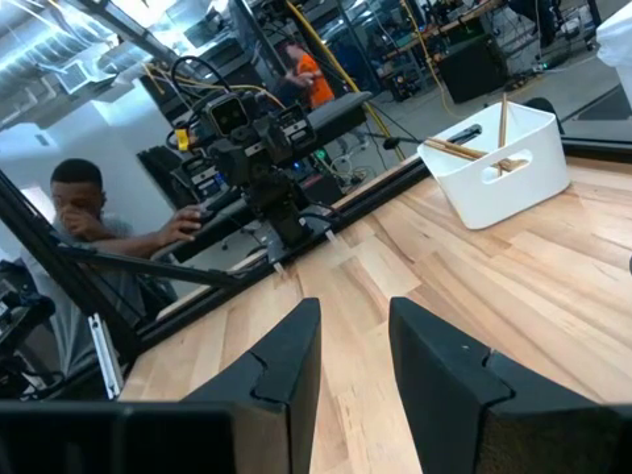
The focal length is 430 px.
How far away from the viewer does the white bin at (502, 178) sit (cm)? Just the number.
46.0
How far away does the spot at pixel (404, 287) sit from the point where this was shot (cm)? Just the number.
47.9
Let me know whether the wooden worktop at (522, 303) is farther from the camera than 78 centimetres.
no
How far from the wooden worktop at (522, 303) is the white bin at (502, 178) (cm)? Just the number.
16.2
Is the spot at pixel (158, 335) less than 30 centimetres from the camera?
no
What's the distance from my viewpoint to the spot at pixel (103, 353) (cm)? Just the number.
70.2
